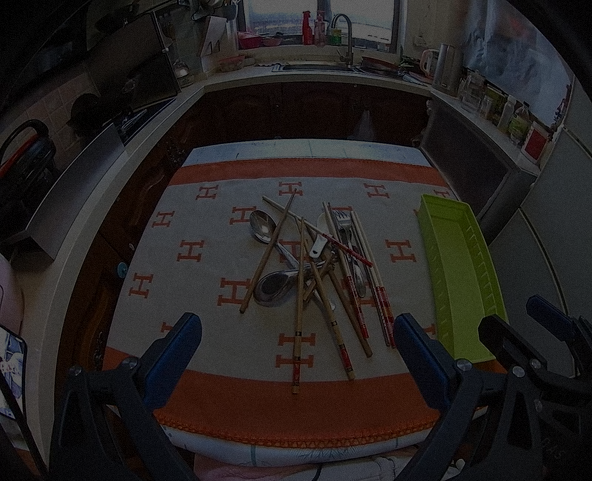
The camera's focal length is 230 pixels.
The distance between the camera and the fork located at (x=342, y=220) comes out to three hundred fifty-seven millimetres.
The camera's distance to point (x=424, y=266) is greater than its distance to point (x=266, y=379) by eighty-five millimetres.
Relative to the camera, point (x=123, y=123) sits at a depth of five hundred forty-eight millimetres.
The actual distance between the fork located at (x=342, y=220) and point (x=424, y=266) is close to one hundred fifty-five millimetres.
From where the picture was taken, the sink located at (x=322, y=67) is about nine hundred twenty-two millimetres away.
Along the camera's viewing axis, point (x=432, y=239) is three hundred thirteen millimetres out.
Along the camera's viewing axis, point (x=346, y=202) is four hundred ten millimetres out.
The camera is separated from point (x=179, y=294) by three hundred nine millimetres.
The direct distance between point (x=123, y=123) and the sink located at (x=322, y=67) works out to one thousand three millimetres.
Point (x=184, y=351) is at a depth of eighty-eight millimetres.
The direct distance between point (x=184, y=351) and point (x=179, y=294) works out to two hundred fifty-four millimetres.
